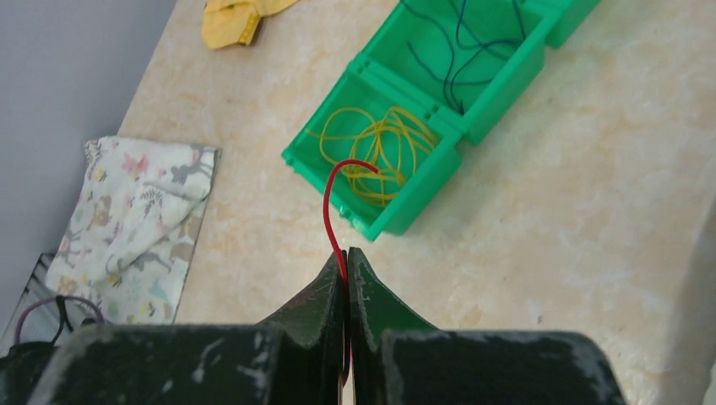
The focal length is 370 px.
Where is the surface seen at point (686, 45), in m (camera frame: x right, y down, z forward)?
(0.283, -0.137, 0.312)

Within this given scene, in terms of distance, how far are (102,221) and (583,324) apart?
2.287 ft

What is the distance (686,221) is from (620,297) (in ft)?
0.26

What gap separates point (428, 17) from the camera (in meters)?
0.40

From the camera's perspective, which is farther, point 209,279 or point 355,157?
point 209,279

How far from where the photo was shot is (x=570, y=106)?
342 mm

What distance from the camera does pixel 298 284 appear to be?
1.421ft

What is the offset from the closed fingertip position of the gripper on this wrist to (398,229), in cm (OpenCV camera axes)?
(4.4, 0.3, 21.5)

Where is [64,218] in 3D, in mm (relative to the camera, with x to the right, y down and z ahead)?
(-570, 27, 700)

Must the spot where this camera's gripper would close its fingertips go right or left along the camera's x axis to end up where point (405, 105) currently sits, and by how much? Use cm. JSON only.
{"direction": "right", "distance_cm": 4.6}

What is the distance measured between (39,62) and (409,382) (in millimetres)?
798

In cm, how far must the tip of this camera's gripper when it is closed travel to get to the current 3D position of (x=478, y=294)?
23.8

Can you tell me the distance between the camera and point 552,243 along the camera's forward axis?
12.86 inches

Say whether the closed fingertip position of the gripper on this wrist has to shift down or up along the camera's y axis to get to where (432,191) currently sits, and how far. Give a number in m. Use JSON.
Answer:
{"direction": "up", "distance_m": 0.034}

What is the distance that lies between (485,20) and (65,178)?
2.484 feet

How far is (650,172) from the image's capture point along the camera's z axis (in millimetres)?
305

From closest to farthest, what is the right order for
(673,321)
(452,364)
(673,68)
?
(452,364)
(673,321)
(673,68)

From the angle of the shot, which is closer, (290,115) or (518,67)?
(518,67)

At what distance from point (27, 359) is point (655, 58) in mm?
737

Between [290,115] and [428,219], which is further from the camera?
[290,115]

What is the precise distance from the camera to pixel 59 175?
26.23 inches

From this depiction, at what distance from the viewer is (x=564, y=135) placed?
0.34 m

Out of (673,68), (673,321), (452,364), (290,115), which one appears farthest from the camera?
(290,115)

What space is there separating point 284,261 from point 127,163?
37.1 centimetres

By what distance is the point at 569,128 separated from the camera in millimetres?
339

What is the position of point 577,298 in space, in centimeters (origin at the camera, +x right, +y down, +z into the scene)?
(18.8, 8.0, 31.0)

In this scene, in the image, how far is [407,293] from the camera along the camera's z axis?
37.5cm
